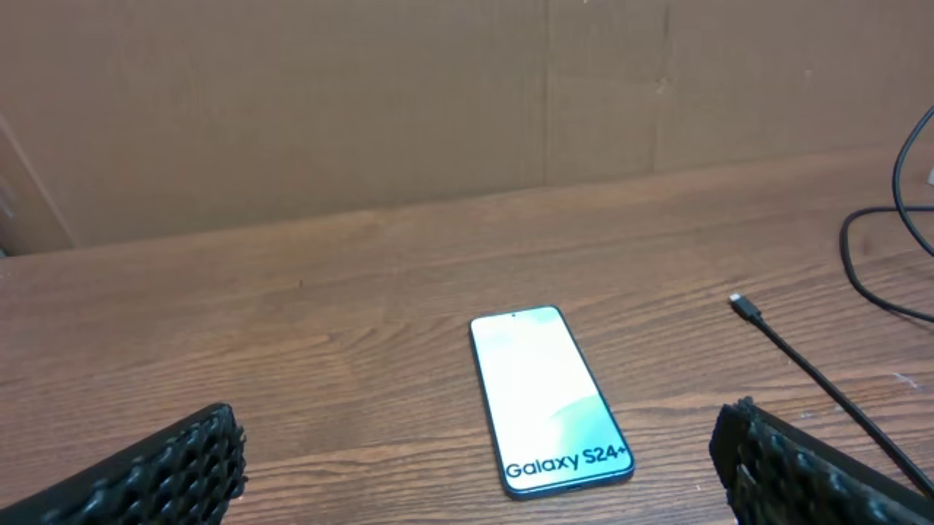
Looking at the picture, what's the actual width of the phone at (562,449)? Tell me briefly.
Edge to edge, the phone at (562,449) spans 2.9in.

